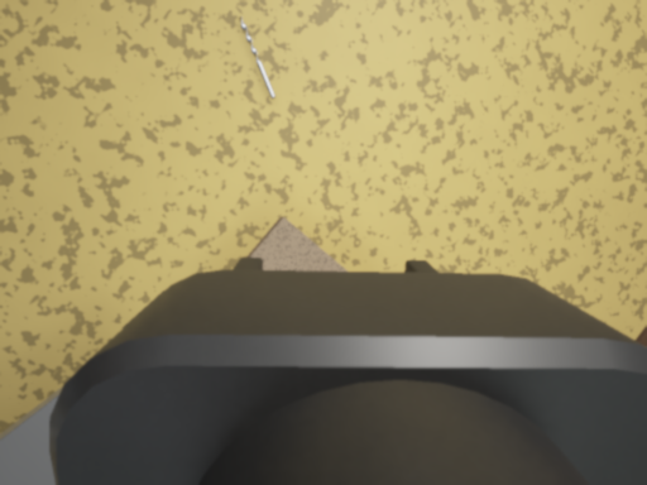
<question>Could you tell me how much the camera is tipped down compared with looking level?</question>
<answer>79°.</answer>
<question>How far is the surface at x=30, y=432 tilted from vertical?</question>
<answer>90°.</answer>
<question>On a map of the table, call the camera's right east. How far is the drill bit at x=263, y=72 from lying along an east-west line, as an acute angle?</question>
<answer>67°.</answer>
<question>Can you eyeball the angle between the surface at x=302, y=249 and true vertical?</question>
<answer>90°.</answer>
